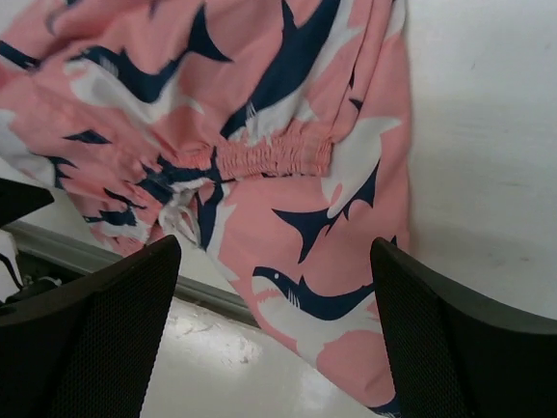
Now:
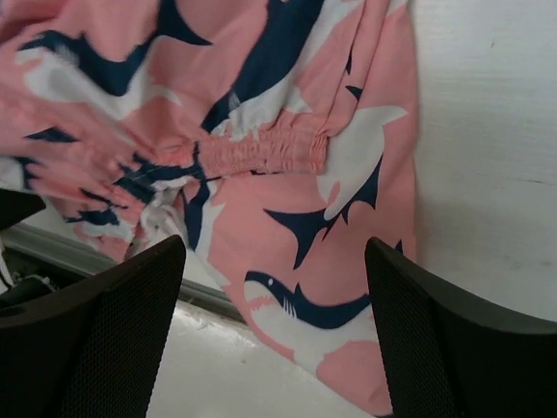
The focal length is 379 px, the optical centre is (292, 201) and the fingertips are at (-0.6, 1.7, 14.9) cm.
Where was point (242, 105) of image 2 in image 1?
[257, 114]
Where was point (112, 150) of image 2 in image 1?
[138, 152]
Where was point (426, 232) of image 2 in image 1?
[417, 228]
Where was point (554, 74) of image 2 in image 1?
[525, 92]
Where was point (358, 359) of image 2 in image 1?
[355, 349]
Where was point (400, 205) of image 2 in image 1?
[395, 204]
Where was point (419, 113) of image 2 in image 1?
[412, 124]
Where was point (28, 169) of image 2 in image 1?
[60, 169]
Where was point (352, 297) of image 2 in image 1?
[351, 289]
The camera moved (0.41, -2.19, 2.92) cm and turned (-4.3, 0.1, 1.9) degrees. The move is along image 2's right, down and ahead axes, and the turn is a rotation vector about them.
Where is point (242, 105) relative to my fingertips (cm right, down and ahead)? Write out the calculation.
Same point in image 1: (257, 114)
Lens distortion: small
With the camera's turn undone = (257, 114) rotated by (4.3, -0.1, -1.9) degrees = (252, 85)
Shift in y = 85 - 105 = -20 px
Pixels from centre = 85 - 201 = -116 px
Depth = (focal length · move down - pixels from centre · move ahead) / shift = (379 · (-2.19) - (-116) · 2.92) / (-20) = (-830.01 - (-338.72)) / (-20) = -491.29 / (-20) = 24.6 cm
Right of the camera = (x - centre x) · depth / focal length = (242 - 292) · 24.6 / 379 = -3.2 cm
Down from the camera = (y - centre y) · depth / focal length = (105 - 201) · 24.6 / 379 = -6.2 cm
Offset = (right, down, depth) - fingertips = (-3.2, -6.2, 24.6) - (-0.6, 1.7, 14.9) = (-2.6, -7.9, 9.7) cm
Would the fingertips close on that exact spot? no
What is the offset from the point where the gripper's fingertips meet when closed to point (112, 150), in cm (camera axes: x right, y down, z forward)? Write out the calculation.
Same point in image 1: (138, 152)
Lens distortion: small
With the camera's turn undone = (138, 152) rotated by (4.3, -0.1, -1.9) degrees = (133, 128)
Shift in y = 128 - 150 = -22 px
Pixels from centre = 128 - 201 = -73 px
Depth = (focal length · move down - pixels from centre · move ahead) / shift = (379 · (-2.19) - (-73) · 2.92) / (-22) = (-830.01 - (-213.16)) / (-22) = -616.85 / (-22) = 28.0 cm
Right of the camera = (x - centre x) · depth / focal length = (112 - 292) · 28.0 / 379 = -13.3 cm
Down from the camera = (y - centre y) · depth / focal length = (150 - 201) · 28.0 / 379 = -3.8 cm
Offset = (right, down, depth) - fingertips = (-13.3, -3.8, 28.0) - (-0.6, 1.7, 14.9) = (-12.7, -5.5, 13.1) cm
Would the fingertips close on that exact spot? no
